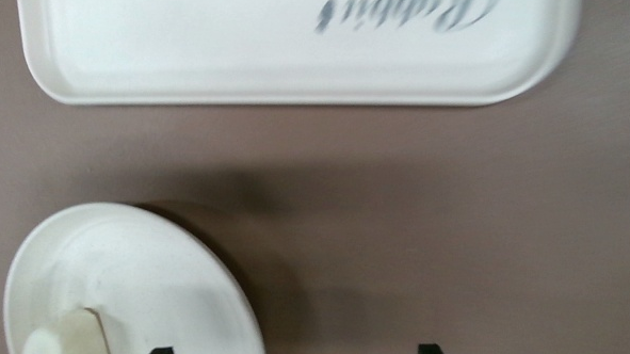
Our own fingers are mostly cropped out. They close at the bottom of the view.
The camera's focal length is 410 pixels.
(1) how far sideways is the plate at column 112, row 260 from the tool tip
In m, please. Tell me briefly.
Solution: My estimate is 0.125 m left.
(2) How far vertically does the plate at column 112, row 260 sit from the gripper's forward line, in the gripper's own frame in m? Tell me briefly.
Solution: I'd say 0.011 m up.
